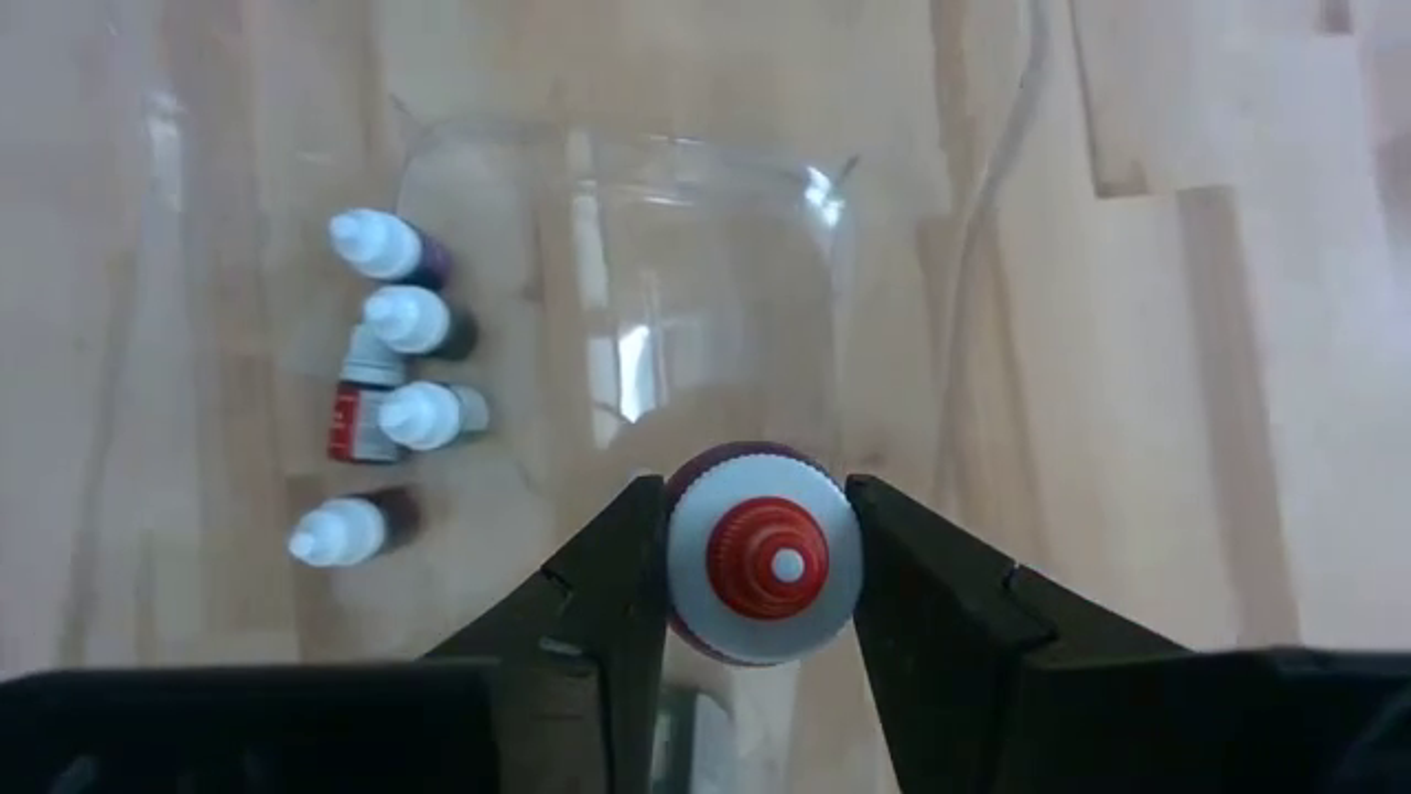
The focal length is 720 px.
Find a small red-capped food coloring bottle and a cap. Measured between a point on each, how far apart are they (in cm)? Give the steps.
Small red-capped food coloring bottle: at (759, 530), depth ≈ 9.1 cm
Cap: at (688, 601), depth ≈ 9.2 cm
Gap in the image plane ≈ 1.3 cm
Depth gap = 9.2 - 9.1 = 0.1 cm
Straight-line distance = sqrt(gap in the image plane^2 + depth gap^2) = sqrt(1.3^2 + 0.1^2) = 1.3 cm
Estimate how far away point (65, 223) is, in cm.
23.0
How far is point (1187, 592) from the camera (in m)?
0.220
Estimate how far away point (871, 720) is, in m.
0.220
